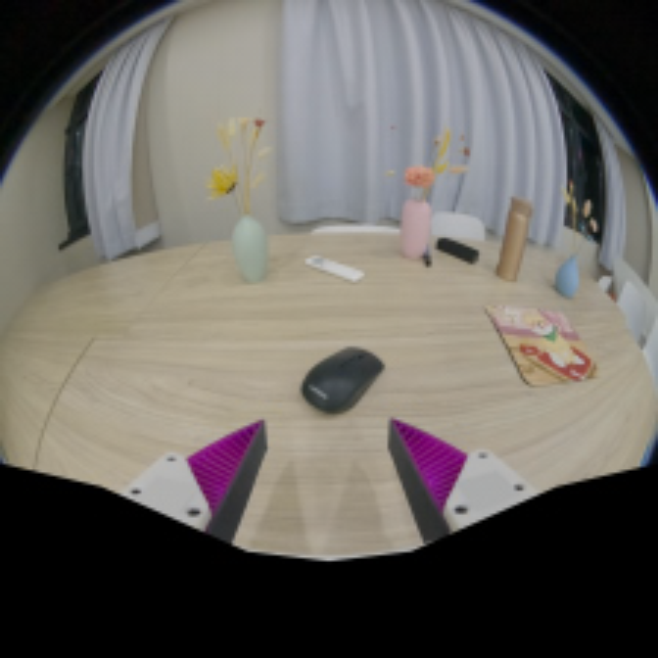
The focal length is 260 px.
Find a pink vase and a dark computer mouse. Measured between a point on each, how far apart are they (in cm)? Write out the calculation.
Pink vase: pixel (415, 215), depth: about 52.1 cm
Dark computer mouse: pixel (336, 383), depth: about 26.4 cm
Difference in the image plane: about 36.4 cm
Depth difference = 52.1 - 26.4 = 25.7 cm
Total distance = sqrt(difference in the image plane^2 + depth difference^2) = sqrt(36.4^2 + 25.7^2) = 44.6 cm
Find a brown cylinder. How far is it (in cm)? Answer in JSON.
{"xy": [518, 212], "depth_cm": 42.3}
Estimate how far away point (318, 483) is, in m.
0.20
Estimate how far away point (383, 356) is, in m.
0.34
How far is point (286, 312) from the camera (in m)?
0.42
